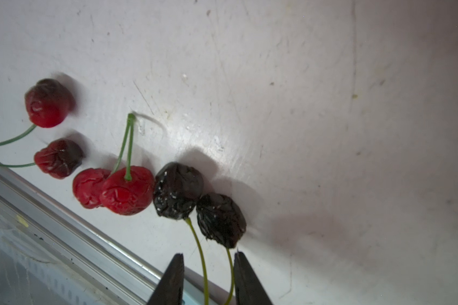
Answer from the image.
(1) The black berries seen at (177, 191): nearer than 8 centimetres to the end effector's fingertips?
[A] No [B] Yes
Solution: B
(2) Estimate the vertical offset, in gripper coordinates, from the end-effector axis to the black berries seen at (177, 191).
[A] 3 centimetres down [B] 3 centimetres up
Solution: B
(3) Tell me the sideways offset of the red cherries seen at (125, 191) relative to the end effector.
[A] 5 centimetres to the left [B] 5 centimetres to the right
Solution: A
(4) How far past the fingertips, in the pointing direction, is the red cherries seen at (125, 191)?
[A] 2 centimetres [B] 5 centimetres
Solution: A
